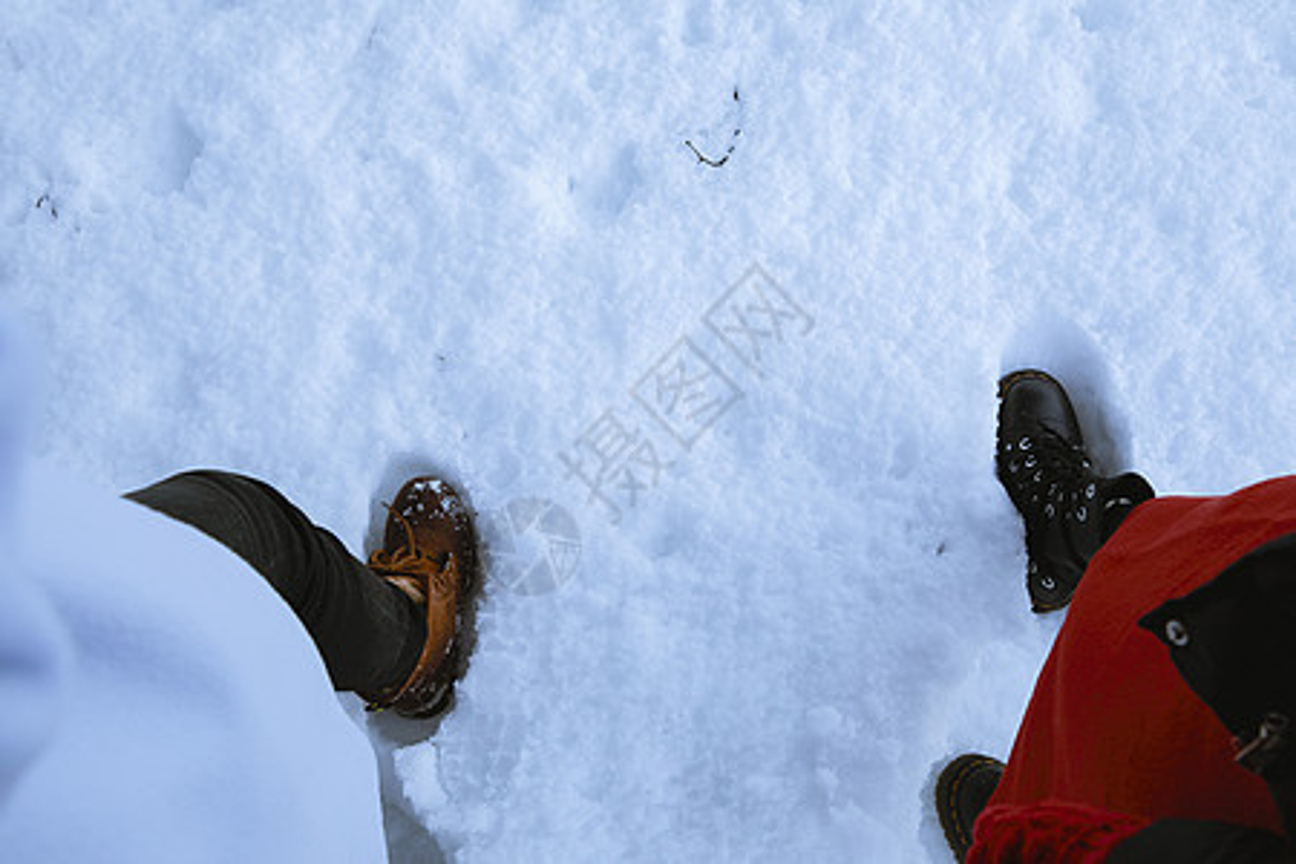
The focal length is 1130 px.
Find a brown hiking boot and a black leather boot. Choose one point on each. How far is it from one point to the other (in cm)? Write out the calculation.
Brown hiking boot: at (433, 588), depth ~ 126.7 cm
Black leather boot: at (1055, 485), depth ~ 129.7 cm
Offset in the image plane ~ 71.4 cm
Depth offset = 129.7 - 126.7 = 3.0 cm
Distance = sqrt(offset in the image plane**2 + depth offset**2) = sqrt(71.4**2 + 3.0**2) = 71.5 cm
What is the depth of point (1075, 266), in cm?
139.5
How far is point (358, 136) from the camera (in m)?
1.446
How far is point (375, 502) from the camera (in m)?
1.388
